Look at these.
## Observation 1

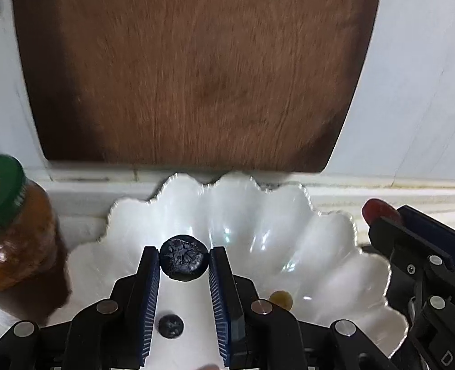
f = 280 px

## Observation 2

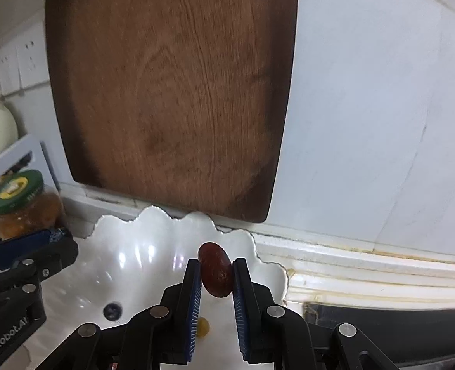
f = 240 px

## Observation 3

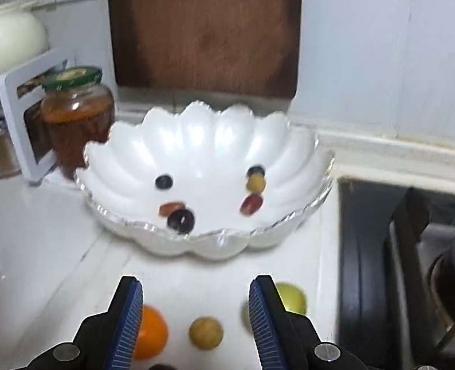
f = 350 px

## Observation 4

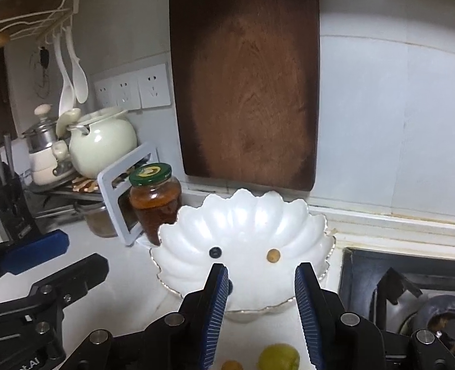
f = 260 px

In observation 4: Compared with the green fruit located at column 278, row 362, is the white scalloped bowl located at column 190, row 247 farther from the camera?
Yes
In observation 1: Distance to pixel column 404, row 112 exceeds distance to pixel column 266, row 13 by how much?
10.7 centimetres
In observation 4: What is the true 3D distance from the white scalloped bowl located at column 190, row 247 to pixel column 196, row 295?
37.3 centimetres
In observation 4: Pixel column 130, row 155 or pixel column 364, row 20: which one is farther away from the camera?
Pixel column 130, row 155
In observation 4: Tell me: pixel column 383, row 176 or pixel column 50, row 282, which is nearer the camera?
Pixel column 50, row 282
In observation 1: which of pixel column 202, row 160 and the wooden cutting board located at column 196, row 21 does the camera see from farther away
Pixel column 202, row 160
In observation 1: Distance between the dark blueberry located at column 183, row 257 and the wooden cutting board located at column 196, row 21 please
14.6 centimetres
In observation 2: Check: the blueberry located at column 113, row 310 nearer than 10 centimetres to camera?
No
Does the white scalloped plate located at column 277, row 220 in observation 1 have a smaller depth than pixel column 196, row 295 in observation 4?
No
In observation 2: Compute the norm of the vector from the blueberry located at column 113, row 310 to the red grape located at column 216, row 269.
18.9 centimetres
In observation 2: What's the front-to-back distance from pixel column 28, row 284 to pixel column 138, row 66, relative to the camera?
11.3 centimetres
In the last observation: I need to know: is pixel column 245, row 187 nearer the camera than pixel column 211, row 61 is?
No
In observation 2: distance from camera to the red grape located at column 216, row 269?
11.6 centimetres
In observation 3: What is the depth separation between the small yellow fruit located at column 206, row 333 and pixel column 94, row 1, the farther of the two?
21.9 centimetres
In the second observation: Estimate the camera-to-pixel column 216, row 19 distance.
15.2 centimetres
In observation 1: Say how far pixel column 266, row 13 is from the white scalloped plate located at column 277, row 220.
20.1 centimetres
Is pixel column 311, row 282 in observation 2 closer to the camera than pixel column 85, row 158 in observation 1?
No
